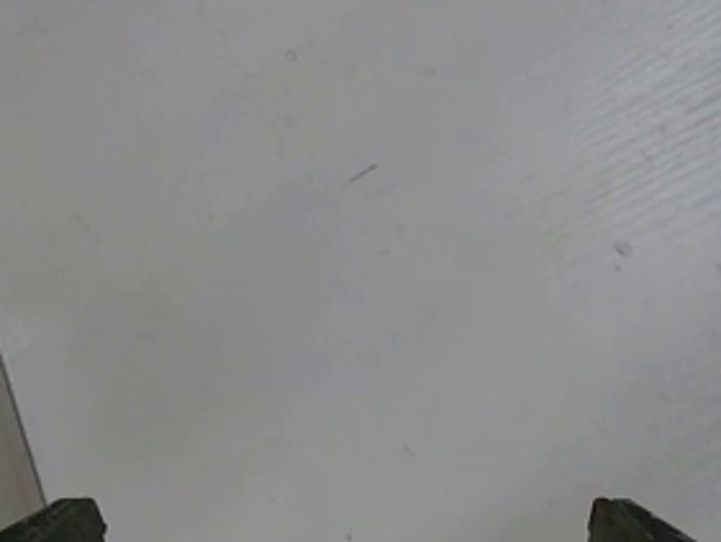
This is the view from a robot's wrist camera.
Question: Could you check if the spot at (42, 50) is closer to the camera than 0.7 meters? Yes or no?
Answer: yes

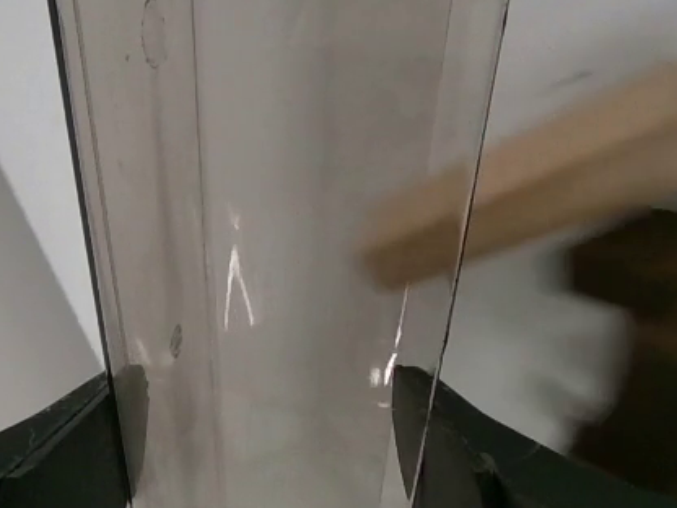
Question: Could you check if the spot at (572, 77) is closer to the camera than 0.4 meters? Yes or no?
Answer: yes

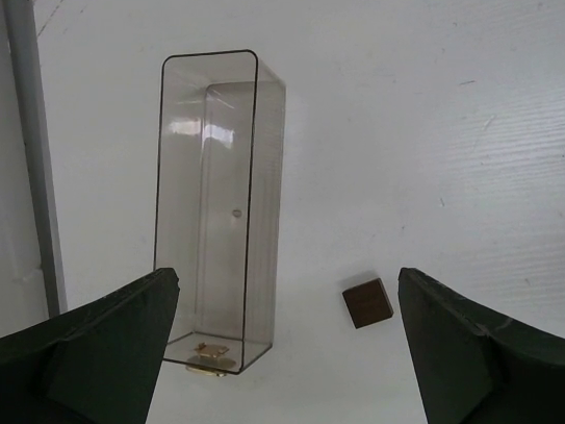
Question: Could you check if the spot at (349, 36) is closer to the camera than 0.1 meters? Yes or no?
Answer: no

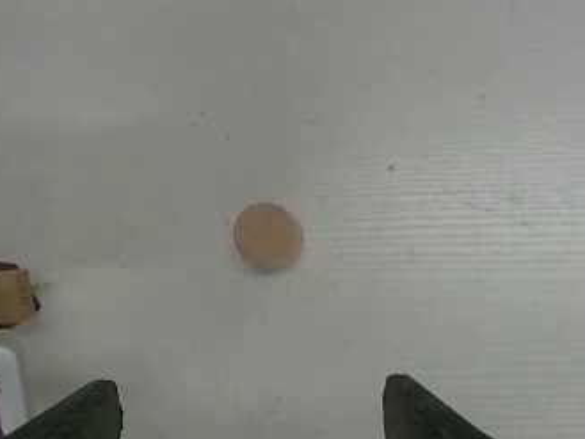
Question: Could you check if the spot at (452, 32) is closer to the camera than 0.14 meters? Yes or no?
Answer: no

